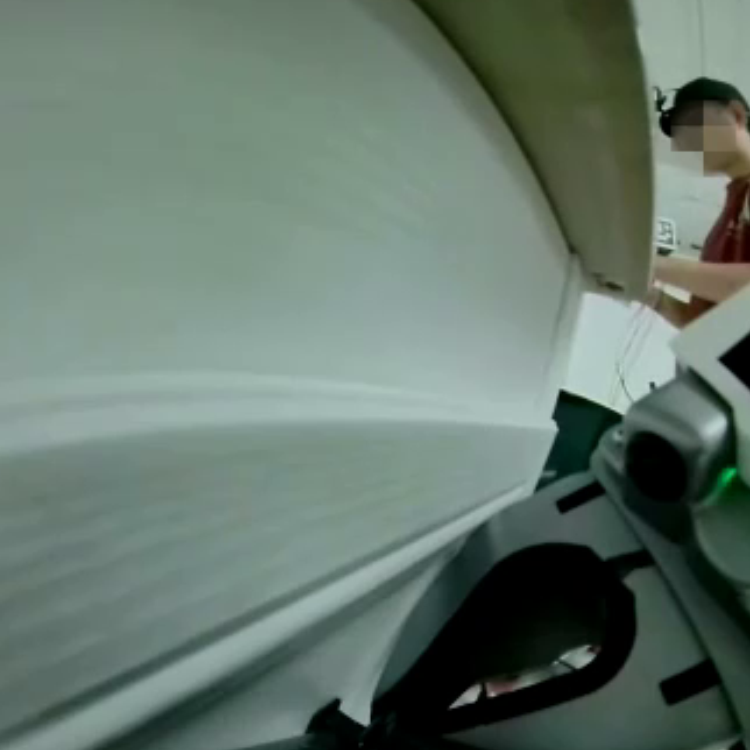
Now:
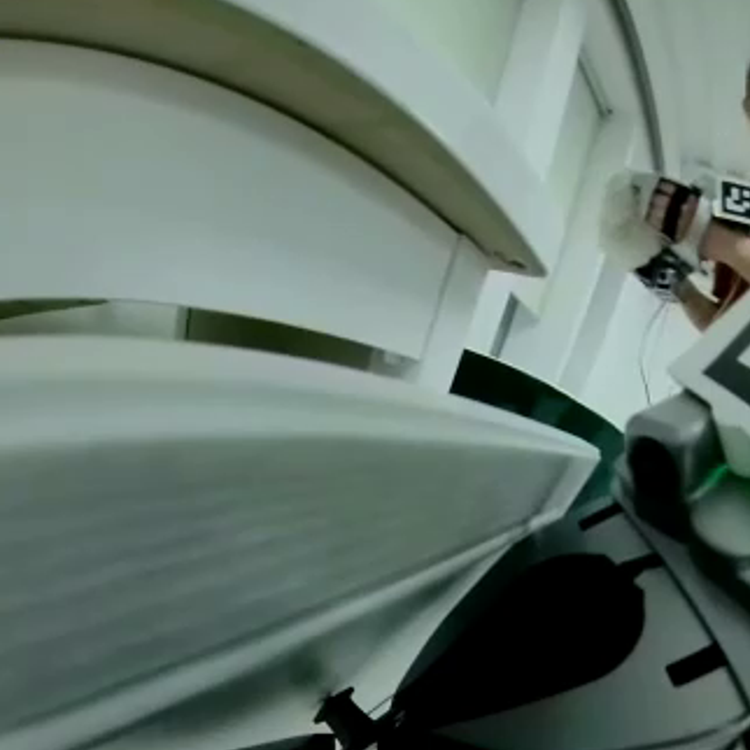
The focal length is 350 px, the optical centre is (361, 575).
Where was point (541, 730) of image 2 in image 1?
on the gripper
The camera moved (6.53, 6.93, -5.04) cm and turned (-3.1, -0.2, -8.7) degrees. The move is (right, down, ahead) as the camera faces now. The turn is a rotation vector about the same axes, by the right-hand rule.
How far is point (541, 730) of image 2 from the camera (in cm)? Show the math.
Match in image 1: it moves with the camera, so can't triangulate
Depth by eye ≈ 7.3 cm
